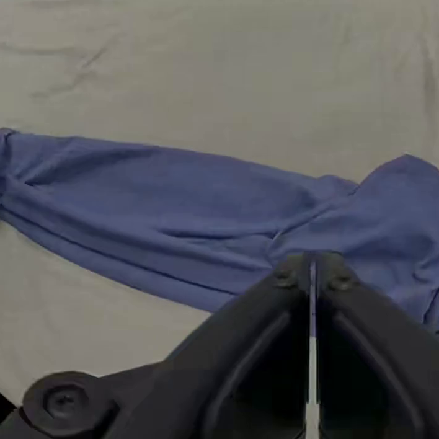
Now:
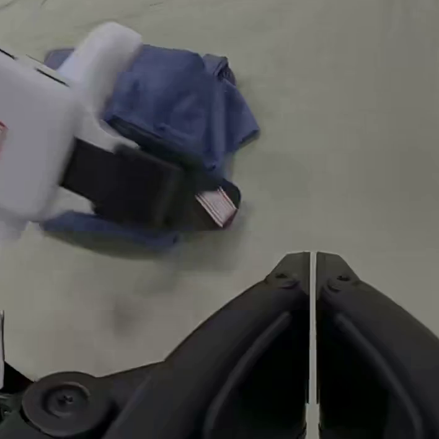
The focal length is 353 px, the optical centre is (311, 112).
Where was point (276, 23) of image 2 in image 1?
[332, 143]
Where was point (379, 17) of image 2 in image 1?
[423, 149]
